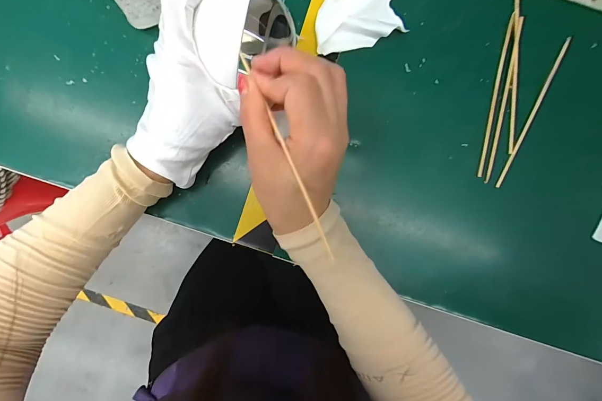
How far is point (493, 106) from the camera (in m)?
0.264
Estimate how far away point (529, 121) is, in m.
0.264
